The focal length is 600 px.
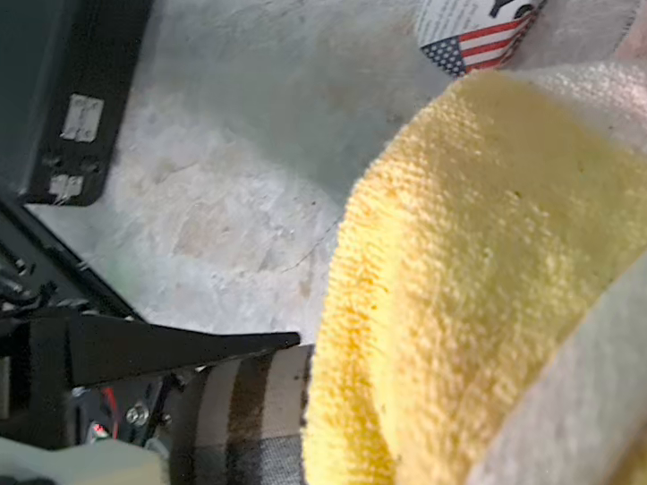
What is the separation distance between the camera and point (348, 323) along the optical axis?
9.5 centimetres

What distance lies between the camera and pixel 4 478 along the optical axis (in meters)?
0.14

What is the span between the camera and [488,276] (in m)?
0.08

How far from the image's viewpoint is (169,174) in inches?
20.64

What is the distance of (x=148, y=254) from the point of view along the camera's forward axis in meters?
0.54

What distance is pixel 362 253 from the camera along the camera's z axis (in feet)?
0.32

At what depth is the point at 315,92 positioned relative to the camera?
42.5 cm

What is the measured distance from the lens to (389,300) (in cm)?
8.7

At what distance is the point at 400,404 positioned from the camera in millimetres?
78

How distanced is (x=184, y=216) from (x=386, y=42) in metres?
0.21

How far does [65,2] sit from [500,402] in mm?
525

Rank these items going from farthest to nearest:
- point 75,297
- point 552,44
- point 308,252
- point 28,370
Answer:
point 75,297 > point 308,252 > point 552,44 > point 28,370

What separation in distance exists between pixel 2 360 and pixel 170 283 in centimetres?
29.8

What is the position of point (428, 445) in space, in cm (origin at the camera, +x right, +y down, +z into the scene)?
(1.3, 2.2, 7.3)

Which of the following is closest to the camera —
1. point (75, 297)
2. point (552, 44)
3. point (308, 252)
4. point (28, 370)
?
point (28, 370)

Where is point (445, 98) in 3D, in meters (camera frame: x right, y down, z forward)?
(0.022, -0.024, 0.103)

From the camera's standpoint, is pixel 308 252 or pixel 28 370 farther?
pixel 308 252

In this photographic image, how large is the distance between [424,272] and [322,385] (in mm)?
26

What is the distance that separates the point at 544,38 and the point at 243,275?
0.866 feet

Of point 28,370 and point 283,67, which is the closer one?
point 28,370

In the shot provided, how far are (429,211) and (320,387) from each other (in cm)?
3.1

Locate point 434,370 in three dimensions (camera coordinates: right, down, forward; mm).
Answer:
(14, 14, 75)
